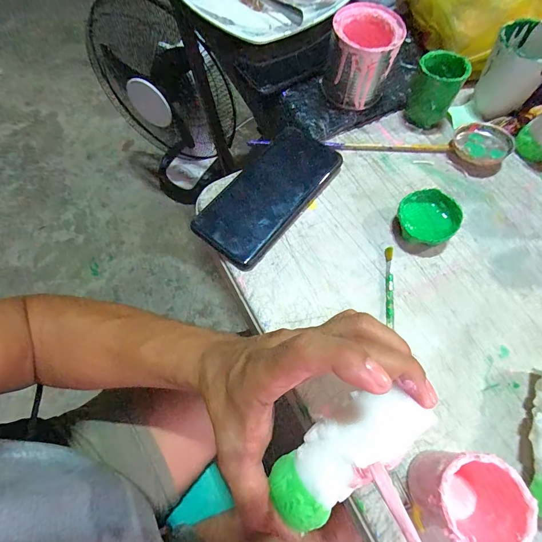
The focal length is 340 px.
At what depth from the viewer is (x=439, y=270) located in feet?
1.03

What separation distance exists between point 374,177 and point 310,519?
30.7 cm

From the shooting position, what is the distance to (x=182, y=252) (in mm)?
1204

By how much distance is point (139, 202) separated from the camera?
4.183ft

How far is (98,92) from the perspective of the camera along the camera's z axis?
169.7cm

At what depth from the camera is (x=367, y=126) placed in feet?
1.28

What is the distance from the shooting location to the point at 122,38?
34.78 inches

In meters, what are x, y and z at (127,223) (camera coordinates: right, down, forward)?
(-0.529, -0.174, 1.241)

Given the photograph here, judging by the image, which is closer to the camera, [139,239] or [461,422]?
[461,422]

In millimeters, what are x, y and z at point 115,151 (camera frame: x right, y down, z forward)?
(-643, -496, 1396)

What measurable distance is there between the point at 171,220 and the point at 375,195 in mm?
1042

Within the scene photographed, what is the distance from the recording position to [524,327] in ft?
0.97

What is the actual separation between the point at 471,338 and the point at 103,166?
1.50 metres

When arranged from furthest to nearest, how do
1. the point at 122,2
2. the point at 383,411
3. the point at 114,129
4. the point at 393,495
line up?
the point at 114,129 → the point at 122,2 → the point at 383,411 → the point at 393,495

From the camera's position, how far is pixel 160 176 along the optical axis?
1.35m

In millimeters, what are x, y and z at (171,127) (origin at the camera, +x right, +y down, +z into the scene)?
(-345, -498, 1172)

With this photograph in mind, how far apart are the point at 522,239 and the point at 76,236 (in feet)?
4.34

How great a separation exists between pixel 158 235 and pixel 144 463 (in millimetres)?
897

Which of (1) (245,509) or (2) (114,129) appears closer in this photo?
(1) (245,509)

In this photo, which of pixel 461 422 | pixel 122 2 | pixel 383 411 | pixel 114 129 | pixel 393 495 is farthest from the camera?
pixel 114 129

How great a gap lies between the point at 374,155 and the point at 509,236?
15.7 centimetres

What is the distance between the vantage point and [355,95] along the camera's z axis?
36.9cm

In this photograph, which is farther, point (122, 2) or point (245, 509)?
point (122, 2)
